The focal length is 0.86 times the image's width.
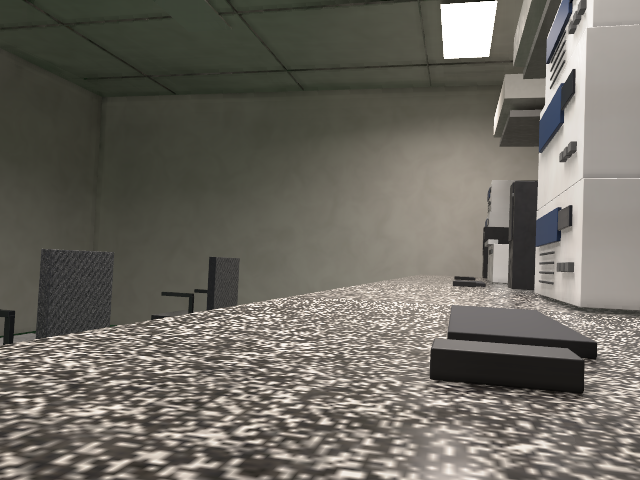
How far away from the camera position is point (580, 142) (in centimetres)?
133.5

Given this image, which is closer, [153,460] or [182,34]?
[153,460]

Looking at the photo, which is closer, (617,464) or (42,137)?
(617,464)

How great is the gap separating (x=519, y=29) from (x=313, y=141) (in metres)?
4.20

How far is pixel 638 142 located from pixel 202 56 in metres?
5.55

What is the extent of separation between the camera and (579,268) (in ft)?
4.26

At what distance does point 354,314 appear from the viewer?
0.95 m

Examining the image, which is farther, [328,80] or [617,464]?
[328,80]

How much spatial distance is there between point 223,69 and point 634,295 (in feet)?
19.57

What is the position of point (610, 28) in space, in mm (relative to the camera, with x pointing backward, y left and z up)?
(-1301, -680, 495)

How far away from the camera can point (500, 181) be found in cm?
519.1

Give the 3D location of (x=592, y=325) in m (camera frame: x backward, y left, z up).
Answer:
(-0.947, -0.465, -0.146)

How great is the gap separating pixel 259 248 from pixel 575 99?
19.726 ft

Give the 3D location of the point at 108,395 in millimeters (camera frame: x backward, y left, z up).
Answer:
(-338, 129, -95)

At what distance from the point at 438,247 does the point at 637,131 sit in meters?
5.47

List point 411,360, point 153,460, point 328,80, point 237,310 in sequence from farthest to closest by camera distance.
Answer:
point 328,80 → point 237,310 → point 411,360 → point 153,460

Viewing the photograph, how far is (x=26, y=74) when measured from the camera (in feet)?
21.41

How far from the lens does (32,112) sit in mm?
6636

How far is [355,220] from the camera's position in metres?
6.95

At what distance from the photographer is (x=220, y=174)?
291.95 inches

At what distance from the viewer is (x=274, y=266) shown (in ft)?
23.52

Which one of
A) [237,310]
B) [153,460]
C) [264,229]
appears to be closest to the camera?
[153,460]

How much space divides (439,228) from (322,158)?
1717 millimetres
